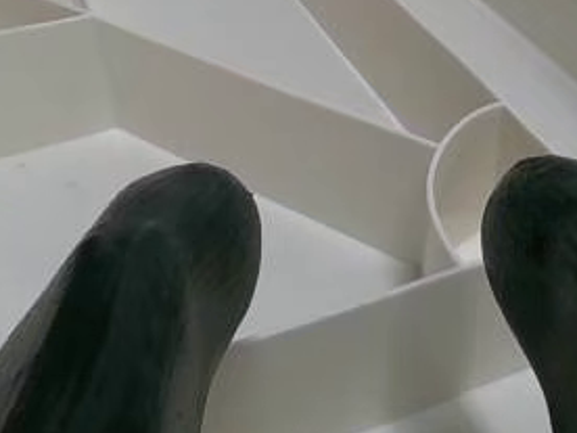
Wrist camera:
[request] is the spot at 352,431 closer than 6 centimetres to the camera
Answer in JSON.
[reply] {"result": false}
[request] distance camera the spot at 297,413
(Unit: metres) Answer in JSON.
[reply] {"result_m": 0.128}
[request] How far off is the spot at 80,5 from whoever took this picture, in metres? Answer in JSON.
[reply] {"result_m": 0.252}
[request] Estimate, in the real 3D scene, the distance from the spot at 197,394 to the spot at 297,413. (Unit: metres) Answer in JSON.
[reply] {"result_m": 0.050}
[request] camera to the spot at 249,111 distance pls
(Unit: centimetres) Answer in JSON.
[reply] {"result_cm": 17.7}
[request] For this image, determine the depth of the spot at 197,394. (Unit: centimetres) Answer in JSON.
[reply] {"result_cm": 8.1}
